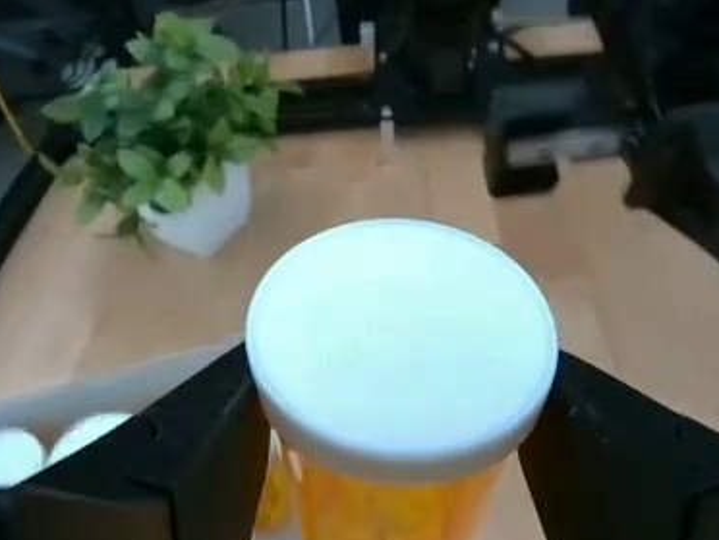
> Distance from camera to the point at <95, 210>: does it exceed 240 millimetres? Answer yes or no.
Yes
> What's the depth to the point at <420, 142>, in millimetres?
Looks like 527 millimetres.
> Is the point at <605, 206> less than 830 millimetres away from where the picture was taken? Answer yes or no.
Yes
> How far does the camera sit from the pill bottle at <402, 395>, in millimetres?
The depth is 85 millimetres.
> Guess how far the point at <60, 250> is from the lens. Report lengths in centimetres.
Roughly 47.8 centimetres.
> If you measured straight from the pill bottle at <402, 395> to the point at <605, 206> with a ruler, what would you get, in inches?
They're about 15.7 inches apart.
